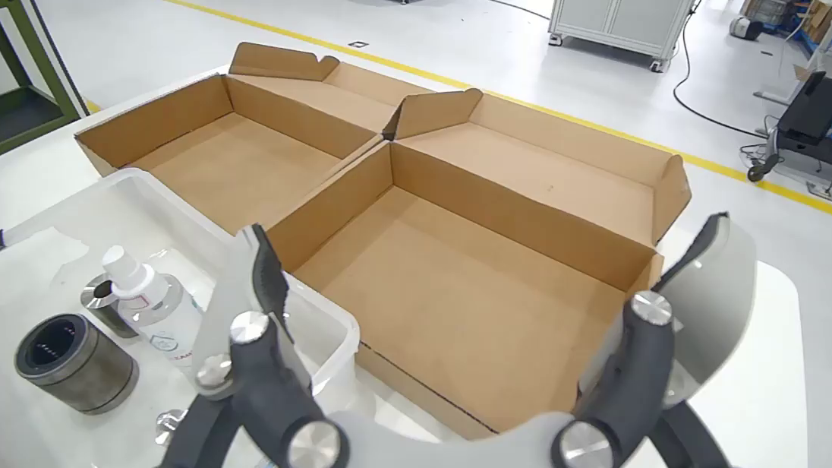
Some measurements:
From one end to the other, the white cap @ 133,281 is roughly 42 millimetres.
The white cap @ 133,281 is roughly 26 millimetres across.
Looking through the camera, the box @ 483,248 is about 413 millimetres away.
